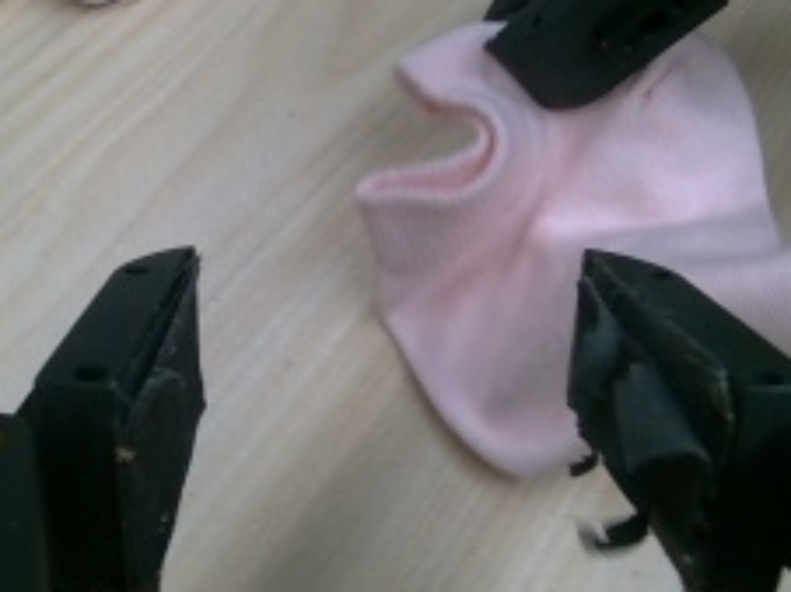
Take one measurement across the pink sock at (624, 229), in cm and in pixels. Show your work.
Real size ~ 8.3 cm
Endpoints: (381, 270), (768, 205)
Size in pixels = sqrt((768 - 381)**2 + (270 - 205)**2) = 392 px
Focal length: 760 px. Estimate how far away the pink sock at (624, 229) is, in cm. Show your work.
Distance = focal length * real size / size in pixels = 760 * 8.3 / 392 = 16.1 cm
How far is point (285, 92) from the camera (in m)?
0.199
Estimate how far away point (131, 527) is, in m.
0.074
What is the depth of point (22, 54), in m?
0.200
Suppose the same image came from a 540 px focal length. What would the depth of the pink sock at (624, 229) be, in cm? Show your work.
Distance = focal length * real size / size in pixels = 540 * 8.3 / 392 = 11.4 cm
